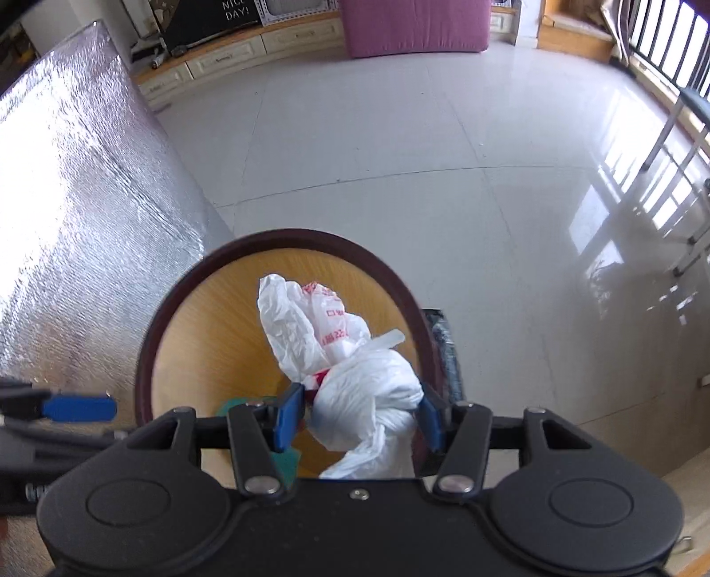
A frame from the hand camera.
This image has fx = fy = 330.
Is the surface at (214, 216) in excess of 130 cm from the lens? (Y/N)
N
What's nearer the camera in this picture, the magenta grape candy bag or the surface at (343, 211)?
The camera can't see the magenta grape candy bag from here.
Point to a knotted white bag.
(368, 394)
